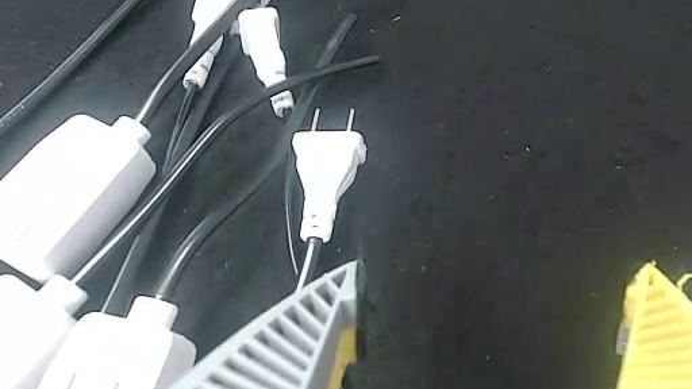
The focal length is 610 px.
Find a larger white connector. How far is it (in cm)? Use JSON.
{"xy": [76, 184], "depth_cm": 18.7}
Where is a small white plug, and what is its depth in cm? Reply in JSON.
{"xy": [329, 157], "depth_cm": 21.0}
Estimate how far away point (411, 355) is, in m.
0.185
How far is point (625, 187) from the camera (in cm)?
22.0
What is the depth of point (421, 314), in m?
0.192
